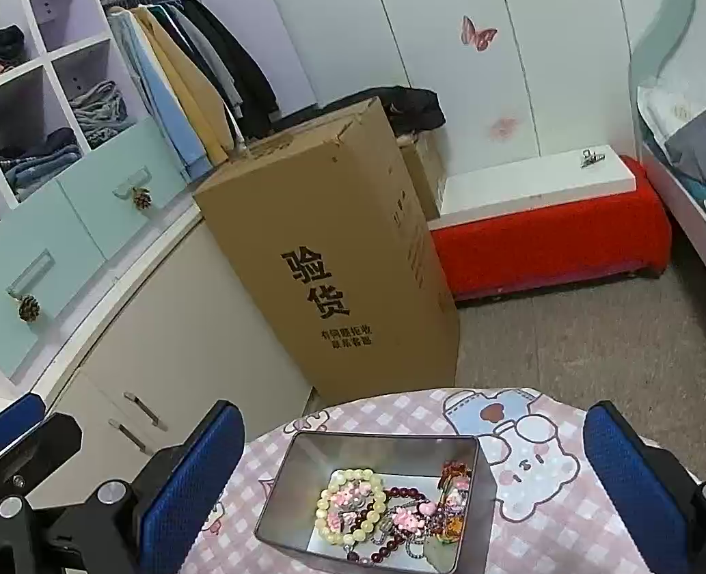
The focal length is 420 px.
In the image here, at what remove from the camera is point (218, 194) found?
0.95 meters

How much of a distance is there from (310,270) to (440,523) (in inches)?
32.24

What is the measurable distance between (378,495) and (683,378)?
3.476 ft

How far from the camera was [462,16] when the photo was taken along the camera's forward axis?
1150 mm

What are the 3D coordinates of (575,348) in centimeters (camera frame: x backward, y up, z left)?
(-115.4, -19.2, -67.2)

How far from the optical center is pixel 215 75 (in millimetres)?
1158

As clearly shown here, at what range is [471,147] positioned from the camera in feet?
4.71

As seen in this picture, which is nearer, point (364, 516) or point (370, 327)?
point (364, 516)

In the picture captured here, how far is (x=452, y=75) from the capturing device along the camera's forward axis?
4.239ft

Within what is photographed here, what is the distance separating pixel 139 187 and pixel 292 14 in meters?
0.83

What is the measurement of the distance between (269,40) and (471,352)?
1278 mm

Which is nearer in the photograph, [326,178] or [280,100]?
[326,178]

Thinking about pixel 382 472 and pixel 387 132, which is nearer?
pixel 382 472

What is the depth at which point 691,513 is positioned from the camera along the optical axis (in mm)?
51

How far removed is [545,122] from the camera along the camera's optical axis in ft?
4.25

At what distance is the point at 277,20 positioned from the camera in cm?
123.5

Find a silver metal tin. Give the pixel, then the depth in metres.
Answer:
[291, 484], 0.296 metres

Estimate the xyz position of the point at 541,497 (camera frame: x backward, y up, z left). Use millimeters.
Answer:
(-250, -150, -128)
